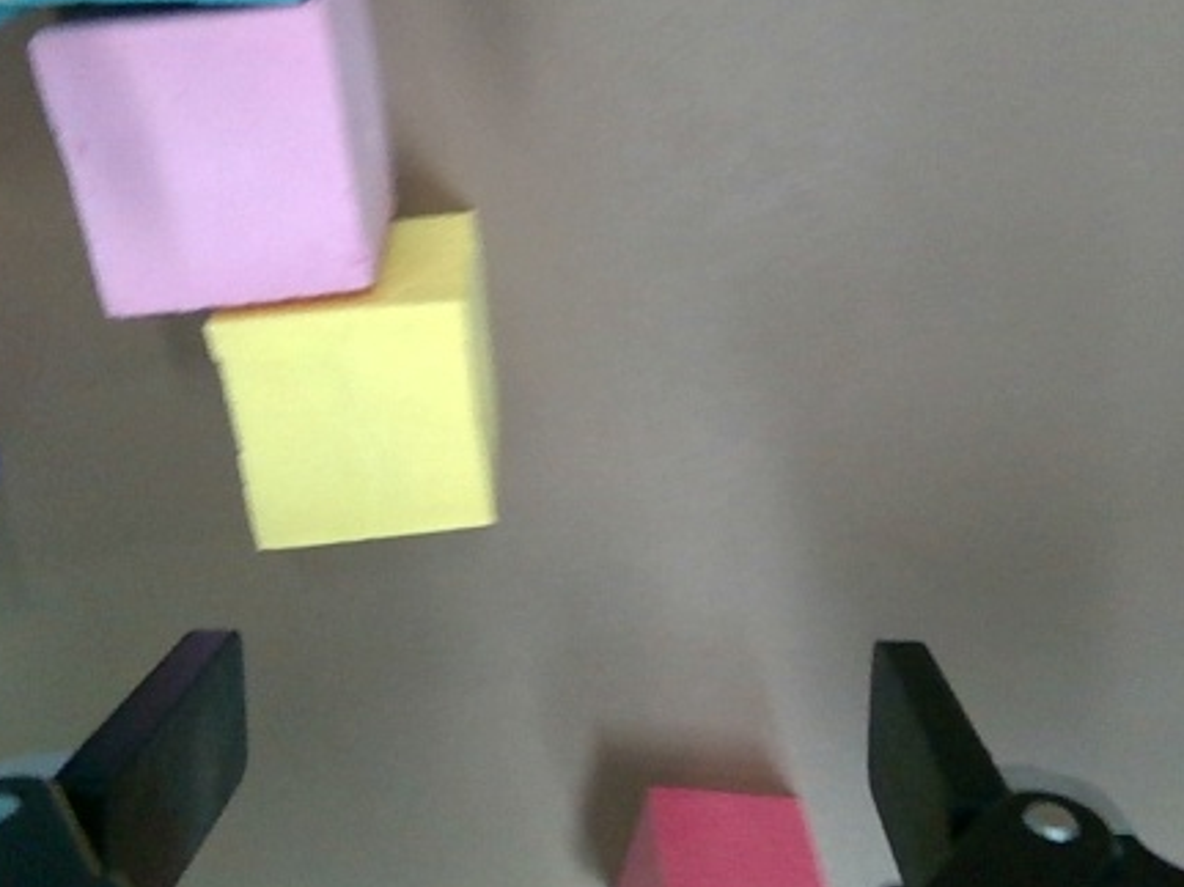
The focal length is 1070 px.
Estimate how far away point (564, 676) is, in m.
0.364
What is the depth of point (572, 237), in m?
0.301
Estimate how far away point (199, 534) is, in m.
0.328
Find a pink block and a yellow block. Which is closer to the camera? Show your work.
Pink block: at (218, 130), depth ~ 22.3 cm
Yellow block: at (363, 391), depth ~ 24.8 cm
Depths: 22.3 < 24.8
Closer to the camera: pink block
